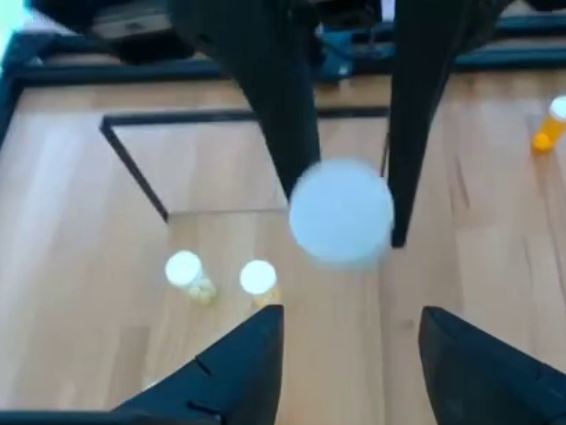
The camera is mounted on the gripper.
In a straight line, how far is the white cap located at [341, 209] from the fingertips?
32 mm
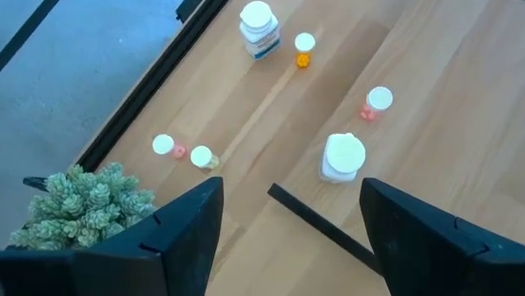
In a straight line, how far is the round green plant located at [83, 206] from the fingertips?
312 mm
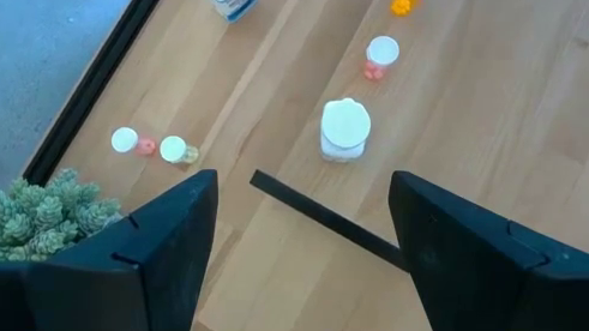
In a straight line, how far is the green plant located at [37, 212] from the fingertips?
312 mm
